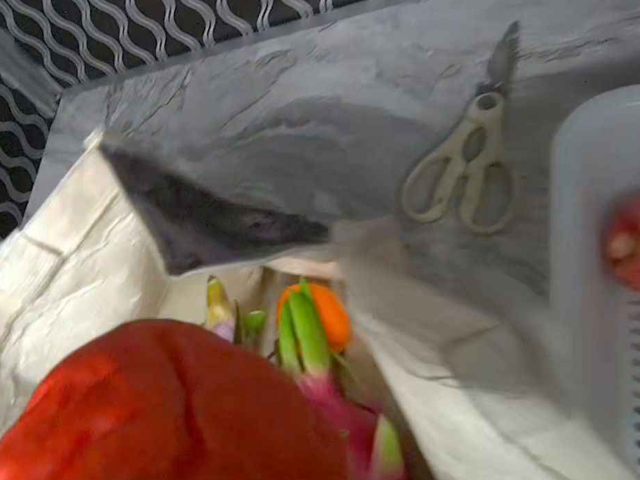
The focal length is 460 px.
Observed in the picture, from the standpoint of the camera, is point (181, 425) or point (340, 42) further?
point (340, 42)

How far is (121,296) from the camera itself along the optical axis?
27.3 cm

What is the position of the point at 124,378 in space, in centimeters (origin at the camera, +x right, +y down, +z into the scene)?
(-3.3, 2.2, 7.3)

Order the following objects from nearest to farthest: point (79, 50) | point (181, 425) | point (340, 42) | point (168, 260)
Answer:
point (181, 425)
point (168, 260)
point (340, 42)
point (79, 50)

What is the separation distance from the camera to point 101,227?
23.2 centimetres

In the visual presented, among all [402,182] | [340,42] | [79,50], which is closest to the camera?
[402,182]

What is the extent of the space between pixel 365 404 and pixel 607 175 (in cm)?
20.0

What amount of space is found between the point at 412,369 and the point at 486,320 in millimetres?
33

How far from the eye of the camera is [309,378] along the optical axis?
1.075 ft

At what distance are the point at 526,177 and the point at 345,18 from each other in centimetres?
27.6

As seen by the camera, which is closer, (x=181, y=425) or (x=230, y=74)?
(x=181, y=425)

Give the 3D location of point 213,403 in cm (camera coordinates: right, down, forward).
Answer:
(-1.8, 2.6, 7.5)

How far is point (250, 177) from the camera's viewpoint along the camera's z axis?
0.517 m

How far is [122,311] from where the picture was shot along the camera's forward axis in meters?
0.281

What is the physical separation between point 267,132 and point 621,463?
0.418 meters

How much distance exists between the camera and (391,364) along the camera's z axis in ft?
0.718

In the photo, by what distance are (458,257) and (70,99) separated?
2.006ft

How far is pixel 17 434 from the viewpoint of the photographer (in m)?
0.067

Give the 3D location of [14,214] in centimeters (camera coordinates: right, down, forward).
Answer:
(-49.4, -4.2, 65.8)

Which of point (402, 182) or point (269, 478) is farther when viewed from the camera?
point (402, 182)

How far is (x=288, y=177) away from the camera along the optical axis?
1.652ft

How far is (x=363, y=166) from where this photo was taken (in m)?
0.485
